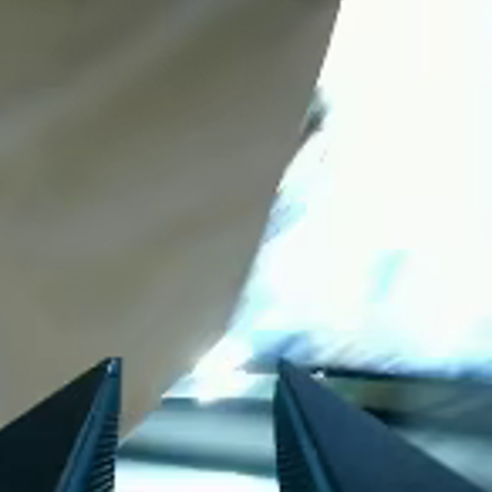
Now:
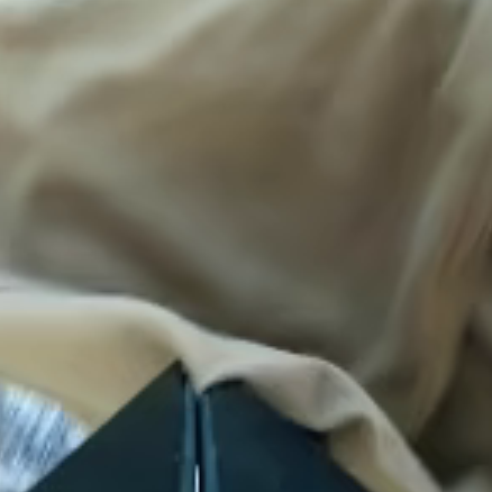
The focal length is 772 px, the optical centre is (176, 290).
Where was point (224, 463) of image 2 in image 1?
on the gripper
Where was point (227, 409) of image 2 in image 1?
on the gripper
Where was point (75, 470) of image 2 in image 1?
on the gripper
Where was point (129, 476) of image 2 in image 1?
on the gripper
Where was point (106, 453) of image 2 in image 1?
on the gripper
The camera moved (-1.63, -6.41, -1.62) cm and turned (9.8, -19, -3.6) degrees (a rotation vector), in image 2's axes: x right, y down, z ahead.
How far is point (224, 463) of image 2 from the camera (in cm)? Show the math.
Same point in image 1: it moves with the camera, so can't triangulate
Depth ≈ 11.5 cm
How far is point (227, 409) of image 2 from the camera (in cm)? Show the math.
Same point in image 1: it moves with the camera, so can't triangulate
Depth ≈ 13.6 cm
